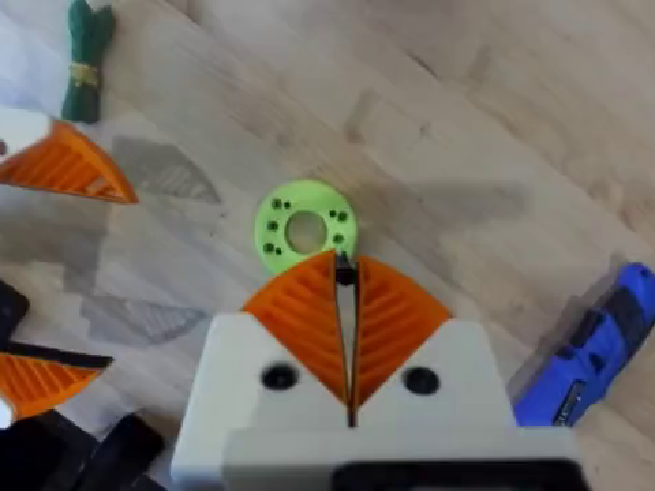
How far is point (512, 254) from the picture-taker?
1.476 ft

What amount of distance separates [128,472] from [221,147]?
31.0 centimetres

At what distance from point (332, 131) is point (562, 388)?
0.988 feet

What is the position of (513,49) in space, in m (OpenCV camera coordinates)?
(0.161, -0.169, 0.425)

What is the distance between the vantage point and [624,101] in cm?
43.1

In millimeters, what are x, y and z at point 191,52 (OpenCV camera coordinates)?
(-116, -165, 426)

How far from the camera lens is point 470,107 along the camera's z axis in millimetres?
431

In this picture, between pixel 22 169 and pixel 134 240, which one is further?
pixel 134 240

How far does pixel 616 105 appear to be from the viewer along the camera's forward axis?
0.43 meters

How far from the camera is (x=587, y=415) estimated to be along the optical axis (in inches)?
18.79

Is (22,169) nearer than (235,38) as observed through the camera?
Yes

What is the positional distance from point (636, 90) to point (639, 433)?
0.32m

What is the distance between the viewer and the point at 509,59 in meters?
0.43

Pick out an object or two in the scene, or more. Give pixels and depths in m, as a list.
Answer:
- small green vegetable (86, 62): 0.414 m

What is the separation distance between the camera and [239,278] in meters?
0.46

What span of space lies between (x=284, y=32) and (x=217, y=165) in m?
0.13

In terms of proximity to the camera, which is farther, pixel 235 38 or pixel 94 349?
pixel 94 349

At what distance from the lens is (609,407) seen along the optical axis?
1.558 ft
